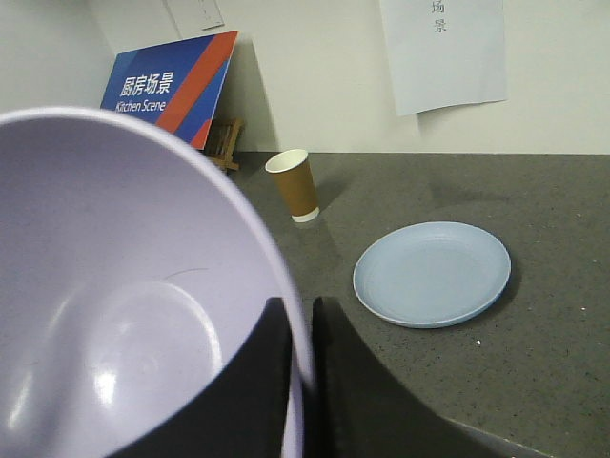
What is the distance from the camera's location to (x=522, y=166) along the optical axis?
2.934 ft

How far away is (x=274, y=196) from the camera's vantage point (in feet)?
3.638

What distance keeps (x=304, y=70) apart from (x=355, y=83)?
0.136 meters

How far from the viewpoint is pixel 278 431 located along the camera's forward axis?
6.5 centimetres

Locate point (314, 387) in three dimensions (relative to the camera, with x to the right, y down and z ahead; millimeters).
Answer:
(3, 36, 98)

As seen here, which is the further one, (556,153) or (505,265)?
(556,153)

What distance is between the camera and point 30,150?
0.138 m

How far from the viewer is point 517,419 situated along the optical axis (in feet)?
1.626

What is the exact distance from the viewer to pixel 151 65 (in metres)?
1.338

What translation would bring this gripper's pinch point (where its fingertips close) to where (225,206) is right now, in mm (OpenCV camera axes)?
(-23, -32, 23)

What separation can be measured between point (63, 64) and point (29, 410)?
4.736ft

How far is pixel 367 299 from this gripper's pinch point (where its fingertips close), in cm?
58.2

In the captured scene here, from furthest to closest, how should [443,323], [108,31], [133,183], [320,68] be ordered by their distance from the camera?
[108,31] > [320,68] > [443,323] > [133,183]

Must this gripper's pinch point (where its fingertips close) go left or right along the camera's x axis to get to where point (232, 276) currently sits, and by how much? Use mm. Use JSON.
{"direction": "left", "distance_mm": 23}

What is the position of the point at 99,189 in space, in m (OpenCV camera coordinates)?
(-0.065, -0.007, 0.155)

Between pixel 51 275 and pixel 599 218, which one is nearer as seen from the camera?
pixel 51 275

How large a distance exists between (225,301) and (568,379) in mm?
495

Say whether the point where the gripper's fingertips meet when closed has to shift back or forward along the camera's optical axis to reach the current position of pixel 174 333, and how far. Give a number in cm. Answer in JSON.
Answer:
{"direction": "forward", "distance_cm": 4.7}

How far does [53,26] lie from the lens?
1345 mm

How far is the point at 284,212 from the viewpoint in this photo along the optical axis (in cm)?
102.7

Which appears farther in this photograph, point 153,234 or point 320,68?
point 320,68

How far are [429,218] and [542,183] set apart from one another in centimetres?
20.2

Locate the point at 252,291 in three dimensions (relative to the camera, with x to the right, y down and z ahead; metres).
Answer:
(-0.016, 0.025, 0.151)

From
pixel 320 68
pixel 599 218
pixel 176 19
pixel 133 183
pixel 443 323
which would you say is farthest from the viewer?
pixel 176 19

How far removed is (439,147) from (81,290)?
957 mm

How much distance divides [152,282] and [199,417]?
0.364ft

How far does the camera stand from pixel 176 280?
17.0 centimetres
